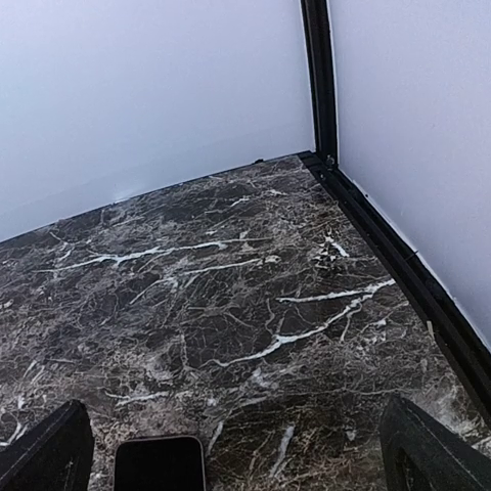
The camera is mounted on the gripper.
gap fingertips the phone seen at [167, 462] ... 7.0 in.
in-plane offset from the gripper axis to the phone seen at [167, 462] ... Left: 2.0 in, then down: 6.1 in.
